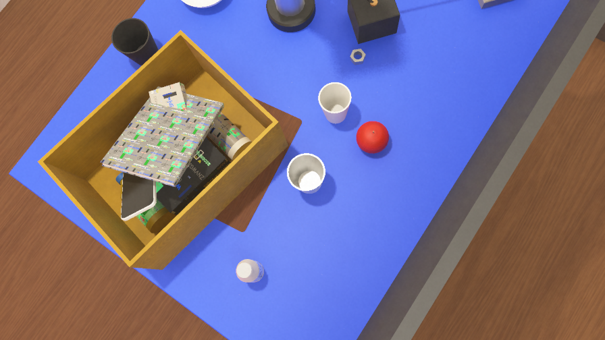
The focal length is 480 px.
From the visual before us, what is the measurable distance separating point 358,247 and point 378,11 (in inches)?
20.86

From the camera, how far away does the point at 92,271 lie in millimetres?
1952

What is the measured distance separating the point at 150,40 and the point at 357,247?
675 millimetres

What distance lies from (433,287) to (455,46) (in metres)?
0.73

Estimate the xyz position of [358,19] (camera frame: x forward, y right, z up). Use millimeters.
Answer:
(1092, 127, 339)

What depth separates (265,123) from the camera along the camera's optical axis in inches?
42.21

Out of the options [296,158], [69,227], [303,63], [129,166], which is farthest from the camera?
[69,227]

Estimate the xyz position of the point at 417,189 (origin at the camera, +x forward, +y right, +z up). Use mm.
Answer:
(1079, 256, -43)

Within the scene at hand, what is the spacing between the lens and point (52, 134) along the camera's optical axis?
1188 mm

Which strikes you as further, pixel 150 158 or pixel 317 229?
pixel 317 229

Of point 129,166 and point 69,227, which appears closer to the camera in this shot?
point 129,166

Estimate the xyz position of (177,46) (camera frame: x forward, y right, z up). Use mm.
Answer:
(1047, -271, 268)

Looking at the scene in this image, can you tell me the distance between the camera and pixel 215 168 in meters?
1.01

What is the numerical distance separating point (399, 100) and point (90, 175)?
750 millimetres

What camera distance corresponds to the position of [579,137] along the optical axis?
6.248 ft

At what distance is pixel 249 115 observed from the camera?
1.15m

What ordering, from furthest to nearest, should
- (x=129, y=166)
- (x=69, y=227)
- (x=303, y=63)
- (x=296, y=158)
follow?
1. (x=69, y=227)
2. (x=303, y=63)
3. (x=296, y=158)
4. (x=129, y=166)

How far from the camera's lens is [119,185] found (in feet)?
3.73

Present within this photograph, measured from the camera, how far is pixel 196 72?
1.18m

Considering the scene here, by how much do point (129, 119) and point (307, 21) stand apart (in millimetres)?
480

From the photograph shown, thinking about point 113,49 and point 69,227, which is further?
point 69,227

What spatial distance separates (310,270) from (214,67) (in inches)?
18.90

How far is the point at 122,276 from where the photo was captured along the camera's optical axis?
193.7cm
